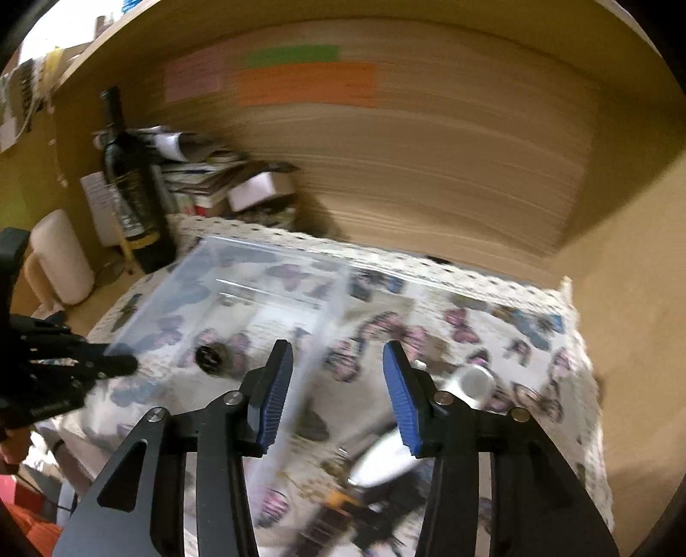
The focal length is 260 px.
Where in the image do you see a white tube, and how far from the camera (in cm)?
(467, 381), 19.4 cm

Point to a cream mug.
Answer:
(60,257)

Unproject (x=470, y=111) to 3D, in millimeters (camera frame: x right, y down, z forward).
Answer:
(166, -215, 245)

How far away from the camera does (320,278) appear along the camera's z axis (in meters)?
0.320

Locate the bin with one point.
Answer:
[266,253]

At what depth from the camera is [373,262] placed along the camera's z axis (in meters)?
0.335

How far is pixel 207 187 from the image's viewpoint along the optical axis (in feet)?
1.020

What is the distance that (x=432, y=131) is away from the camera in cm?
28.1

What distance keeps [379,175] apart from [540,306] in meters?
0.288

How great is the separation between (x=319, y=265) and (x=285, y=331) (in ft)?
0.342

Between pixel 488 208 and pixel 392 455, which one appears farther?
pixel 488 208

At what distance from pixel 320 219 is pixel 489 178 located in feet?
0.867

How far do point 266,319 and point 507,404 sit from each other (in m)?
0.267

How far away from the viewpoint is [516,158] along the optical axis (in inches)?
10.18

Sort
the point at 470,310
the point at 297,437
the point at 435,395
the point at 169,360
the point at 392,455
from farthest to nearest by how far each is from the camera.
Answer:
the point at 470,310 > the point at 169,360 > the point at 297,437 > the point at 392,455 > the point at 435,395

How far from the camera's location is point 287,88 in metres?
0.289

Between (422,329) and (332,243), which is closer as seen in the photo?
(422,329)

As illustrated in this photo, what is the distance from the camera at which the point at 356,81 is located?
26.4 cm

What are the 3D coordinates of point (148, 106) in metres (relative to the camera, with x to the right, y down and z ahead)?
(-0.375, -0.356, 0.336)

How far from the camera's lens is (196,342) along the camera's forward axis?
0.247 meters
